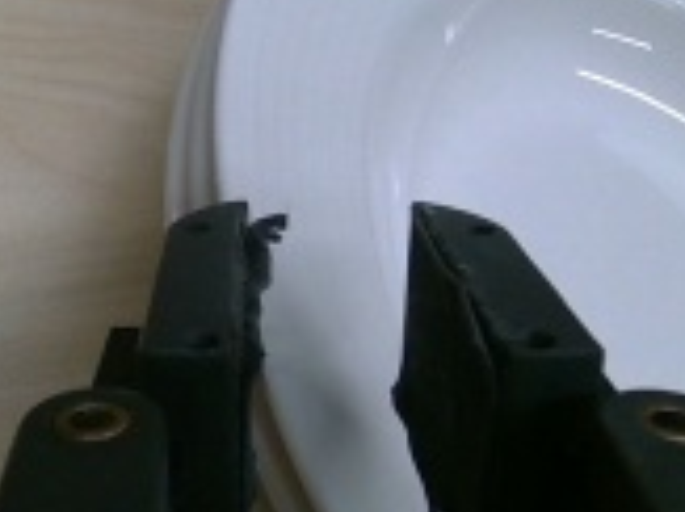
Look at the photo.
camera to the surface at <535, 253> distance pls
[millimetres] ~204 mm
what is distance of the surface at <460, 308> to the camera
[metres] ~0.086 m
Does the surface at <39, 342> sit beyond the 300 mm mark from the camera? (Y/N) N
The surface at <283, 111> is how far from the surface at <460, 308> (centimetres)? ~6.3 cm
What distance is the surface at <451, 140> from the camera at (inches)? ~7.9 in
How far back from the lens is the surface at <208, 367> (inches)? ~3.0 in
